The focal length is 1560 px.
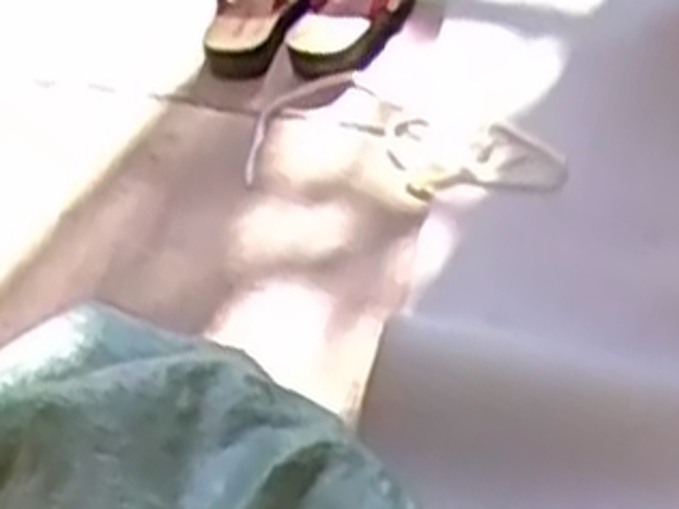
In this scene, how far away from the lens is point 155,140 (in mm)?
1481

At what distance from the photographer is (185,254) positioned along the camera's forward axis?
1.31 metres

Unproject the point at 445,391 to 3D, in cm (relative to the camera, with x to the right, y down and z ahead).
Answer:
(7.5, 9.6, 109.3)

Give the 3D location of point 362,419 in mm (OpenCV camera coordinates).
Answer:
(15, 113, 1070)

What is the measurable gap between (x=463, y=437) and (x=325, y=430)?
355 mm

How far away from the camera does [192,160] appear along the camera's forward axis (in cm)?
145.7

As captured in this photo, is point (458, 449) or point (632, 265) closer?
point (458, 449)

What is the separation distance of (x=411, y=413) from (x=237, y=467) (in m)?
0.40

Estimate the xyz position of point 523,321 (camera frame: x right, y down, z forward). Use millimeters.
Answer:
(142, 52, 1207)

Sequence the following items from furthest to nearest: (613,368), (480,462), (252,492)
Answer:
(613,368) > (480,462) > (252,492)

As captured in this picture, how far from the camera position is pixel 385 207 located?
4.460 ft

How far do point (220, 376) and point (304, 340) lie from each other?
49.2cm

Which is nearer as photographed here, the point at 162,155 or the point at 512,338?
the point at 512,338

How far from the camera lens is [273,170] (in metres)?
1.42

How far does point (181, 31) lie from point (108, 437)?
0.98 meters

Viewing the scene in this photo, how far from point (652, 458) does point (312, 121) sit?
0.56m

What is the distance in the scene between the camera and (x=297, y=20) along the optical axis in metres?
1.58

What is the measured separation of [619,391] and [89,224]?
49.2 centimetres

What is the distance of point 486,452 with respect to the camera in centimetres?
105.9

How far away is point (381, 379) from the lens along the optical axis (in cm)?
108.4

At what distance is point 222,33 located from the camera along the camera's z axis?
5.188ft

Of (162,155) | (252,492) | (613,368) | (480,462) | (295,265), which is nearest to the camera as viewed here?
(252,492)
